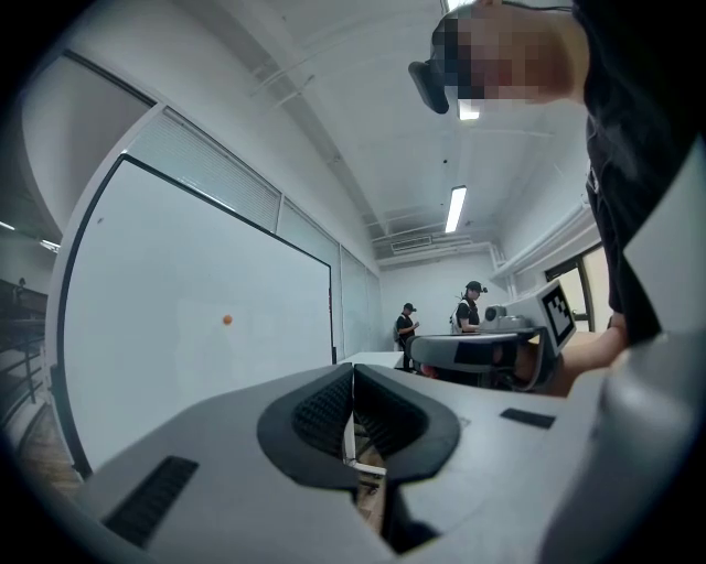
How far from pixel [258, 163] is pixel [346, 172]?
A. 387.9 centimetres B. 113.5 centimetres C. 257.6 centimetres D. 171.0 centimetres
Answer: D
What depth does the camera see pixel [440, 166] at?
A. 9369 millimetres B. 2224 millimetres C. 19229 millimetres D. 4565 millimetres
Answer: B
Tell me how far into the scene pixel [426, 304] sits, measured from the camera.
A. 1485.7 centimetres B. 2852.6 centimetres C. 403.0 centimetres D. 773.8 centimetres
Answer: C
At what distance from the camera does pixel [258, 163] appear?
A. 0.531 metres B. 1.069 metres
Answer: B
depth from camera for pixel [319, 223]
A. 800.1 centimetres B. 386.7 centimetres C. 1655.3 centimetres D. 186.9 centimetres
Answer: D
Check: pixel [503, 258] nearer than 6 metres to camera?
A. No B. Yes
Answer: B
